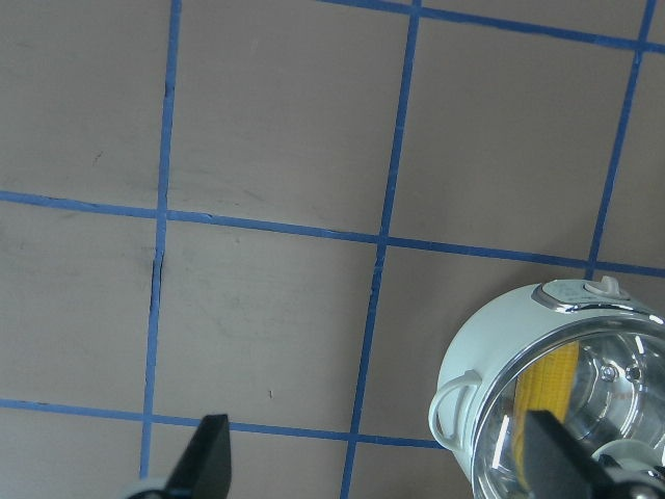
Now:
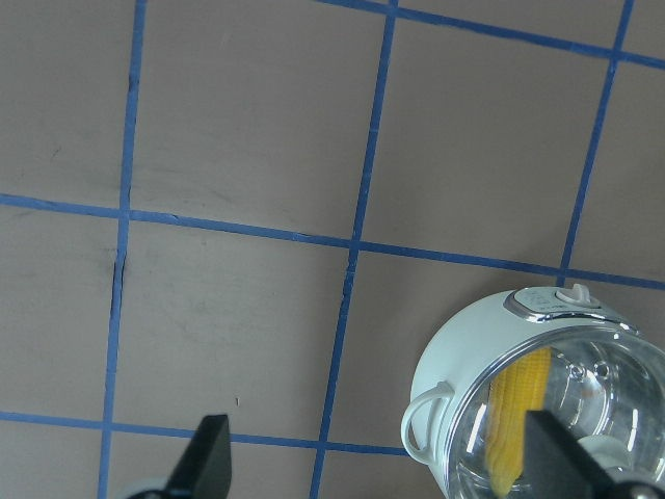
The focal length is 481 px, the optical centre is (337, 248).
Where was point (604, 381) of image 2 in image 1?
[632, 373]
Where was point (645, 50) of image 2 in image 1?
out of view
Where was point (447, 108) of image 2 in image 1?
[471, 104]
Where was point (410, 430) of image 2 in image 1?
[437, 418]
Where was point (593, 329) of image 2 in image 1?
[622, 320]
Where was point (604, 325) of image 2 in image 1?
[632, 317]
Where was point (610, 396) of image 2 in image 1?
[639, 388]
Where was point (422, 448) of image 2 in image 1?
[449, 436]
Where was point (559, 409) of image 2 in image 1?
[588, 401]
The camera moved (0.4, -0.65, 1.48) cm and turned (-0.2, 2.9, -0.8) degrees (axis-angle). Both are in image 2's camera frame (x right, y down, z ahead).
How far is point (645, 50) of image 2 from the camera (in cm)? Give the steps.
In image 1: out of view, so can't triangulate
Depth by eye ≈ 51.0 cm
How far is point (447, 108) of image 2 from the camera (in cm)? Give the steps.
In image 1: (471, 104)
Lens distortion: small
Corrected for the turn = (471, 104) rotated by (0.2, -2.9, 0.8) degrees = (447, 106)
Disparity in y = 106 − 108 = -2 px, too small to triangulate
Depth by eye ≈ 50.3 cm
